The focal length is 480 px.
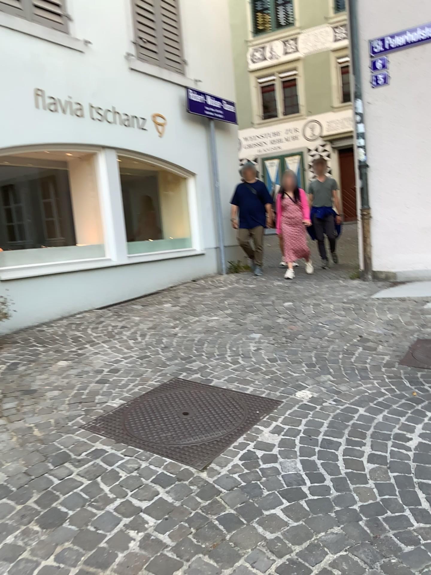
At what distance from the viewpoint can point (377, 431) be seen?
2.35 meters

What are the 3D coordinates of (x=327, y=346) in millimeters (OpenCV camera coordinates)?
(874, 499, 3691)

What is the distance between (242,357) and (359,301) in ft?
6.24

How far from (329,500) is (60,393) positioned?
1854 mm

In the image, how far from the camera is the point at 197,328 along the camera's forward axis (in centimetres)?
445

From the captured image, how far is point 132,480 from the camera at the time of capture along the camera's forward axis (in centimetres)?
207

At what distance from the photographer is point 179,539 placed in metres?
1.71

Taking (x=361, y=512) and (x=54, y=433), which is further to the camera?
(x=54, y=433)

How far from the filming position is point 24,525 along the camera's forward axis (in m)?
1.82

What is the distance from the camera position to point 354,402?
2697mm

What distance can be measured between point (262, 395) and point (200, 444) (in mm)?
670

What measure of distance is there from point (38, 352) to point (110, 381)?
1013 millimetres

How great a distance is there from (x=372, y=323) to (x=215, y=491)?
265 centimetres

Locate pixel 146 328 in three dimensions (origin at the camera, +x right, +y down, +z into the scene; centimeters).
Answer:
(-65, 44, 453)

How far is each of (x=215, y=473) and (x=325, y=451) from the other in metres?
0.52

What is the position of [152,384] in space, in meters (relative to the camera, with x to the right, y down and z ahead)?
(-0.41, 0.68, 3.16)

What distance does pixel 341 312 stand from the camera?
15.0 ft

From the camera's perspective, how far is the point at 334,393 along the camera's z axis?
2.84 meters

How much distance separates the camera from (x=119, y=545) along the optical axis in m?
1.70
